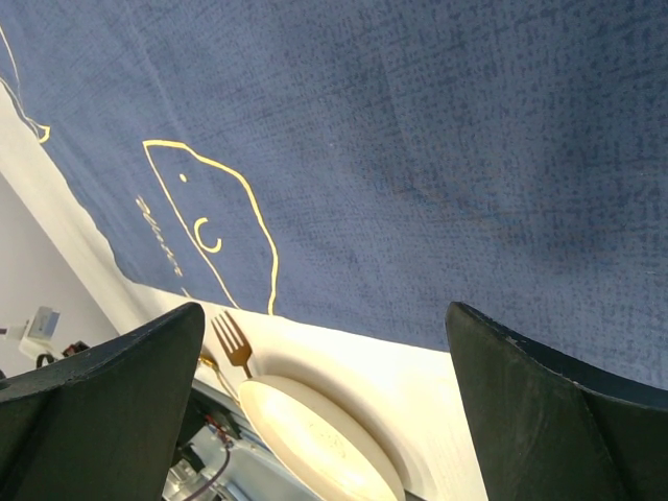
pixel of the fork ... column 232, row 342
real distance the cloth located at column 418, row 157 to the spot at column 394, row 339 ... 0.121 metres
the spot at column 522, row 81 z-depth ... 0.125 metres
distance camera to the spot at column 213, row 394 ... 0.601 metres
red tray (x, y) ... not in this picture
